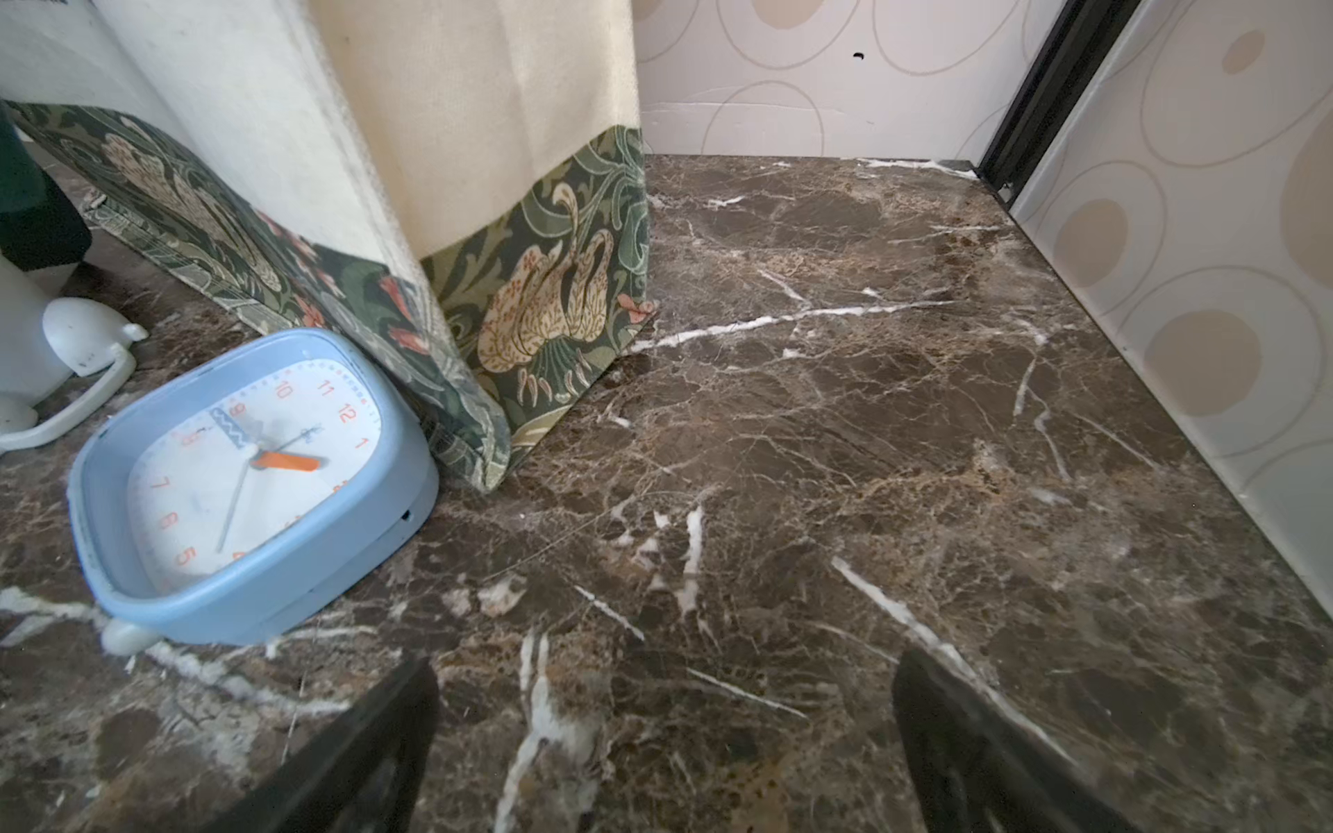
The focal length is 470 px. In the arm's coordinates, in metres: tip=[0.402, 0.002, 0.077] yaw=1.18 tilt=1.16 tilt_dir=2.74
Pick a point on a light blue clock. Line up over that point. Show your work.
Light blue clock: pixel (247, 490)
Spot straight below the gripper: (660, 730)
Gap right in the picture ~ -0.136 m
Gap up in the picture ~ 0.055 m
Picture right, in the arm's axes = (cos(yaw), sin(yaw)) = (cos(1.18), sin(1.18)) = (0.381, 0.925)
Picture up, in the arm's axes = (-sin(yaw), cos(yaw)) = (-0.925, 0.381)
Move = gap right * picture right + gap up * picture up = -0.136 * (0.381, 0.925) + 0.055 * (-0.925, 0.381) = (-0.103, -0.105) m
Target = tip + move = (0.402, 0.002) + (-0.103, -0.105) = (0.299, -0.103) m
Distance to move = sqrt((-0.103)**2 + (-0.105)**2) = 0.147 m
Lined up before the move (within 0.02 m)? 0.147 >= 0.02, so no
